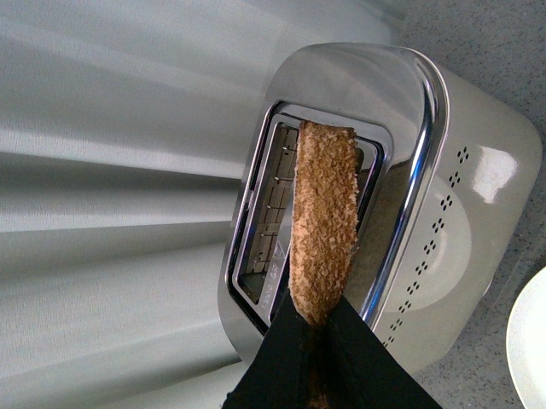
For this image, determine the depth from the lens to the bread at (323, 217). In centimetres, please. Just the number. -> 8.3
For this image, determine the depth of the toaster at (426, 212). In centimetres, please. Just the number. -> 17.5
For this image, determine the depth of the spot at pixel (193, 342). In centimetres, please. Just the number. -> 43.1
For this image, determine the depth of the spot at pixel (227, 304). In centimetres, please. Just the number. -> 30.5
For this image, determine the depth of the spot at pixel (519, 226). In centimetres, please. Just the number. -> 28.1
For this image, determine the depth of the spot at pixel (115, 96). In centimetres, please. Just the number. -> 30.1
